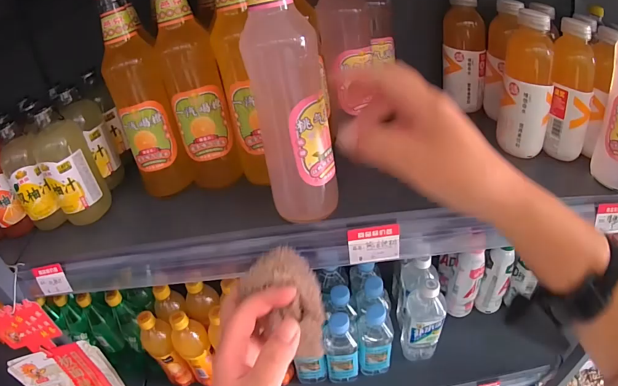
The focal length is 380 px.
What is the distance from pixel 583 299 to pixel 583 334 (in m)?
0.04

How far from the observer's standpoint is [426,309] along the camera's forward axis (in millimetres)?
585

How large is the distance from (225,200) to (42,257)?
0.25m

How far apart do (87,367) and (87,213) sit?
0.23 metres

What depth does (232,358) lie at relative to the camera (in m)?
0.25

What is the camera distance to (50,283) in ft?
1.20

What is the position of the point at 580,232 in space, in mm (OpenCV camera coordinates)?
(195, 17, 218)

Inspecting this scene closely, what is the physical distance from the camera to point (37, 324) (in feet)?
1.23

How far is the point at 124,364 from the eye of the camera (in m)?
0.74

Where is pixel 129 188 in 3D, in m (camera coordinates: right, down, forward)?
(-0.249, -0.014, 0.487)

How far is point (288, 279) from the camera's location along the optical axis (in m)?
0.27

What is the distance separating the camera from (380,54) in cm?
46.8

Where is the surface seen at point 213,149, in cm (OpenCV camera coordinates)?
(-10.5, -5.0, 41.1)

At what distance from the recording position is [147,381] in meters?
0.66

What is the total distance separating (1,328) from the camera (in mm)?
354
